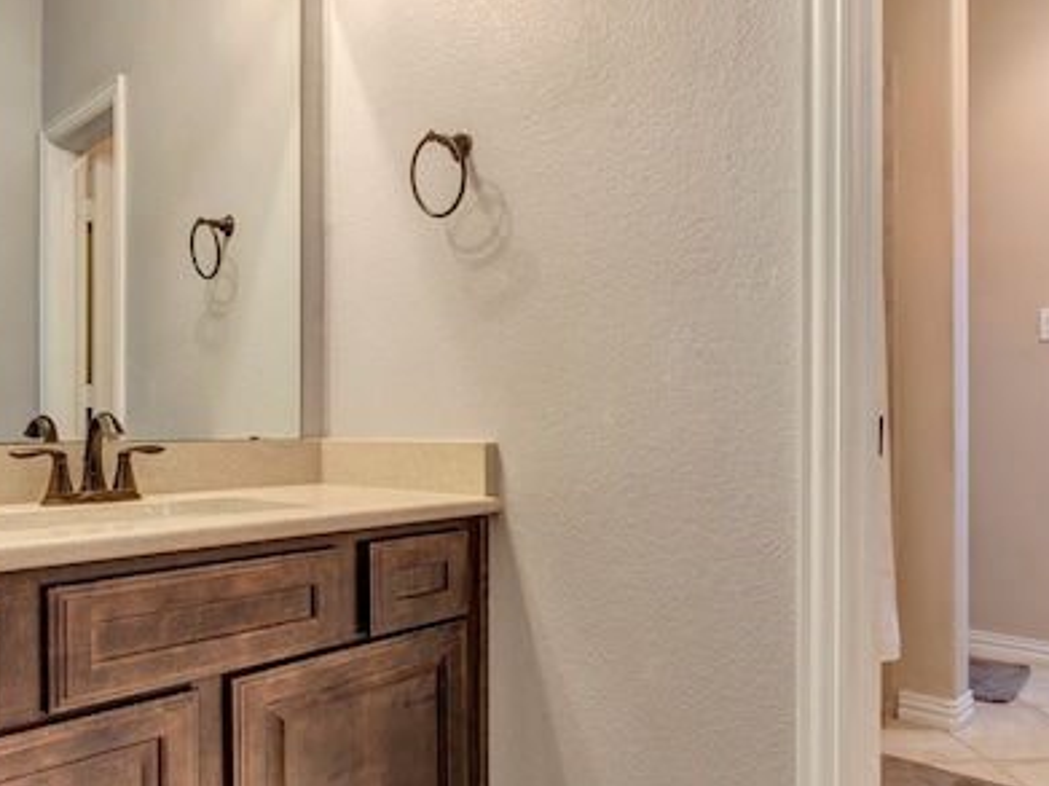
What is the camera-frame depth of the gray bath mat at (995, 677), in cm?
303.1
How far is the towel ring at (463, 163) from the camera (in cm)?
161.0
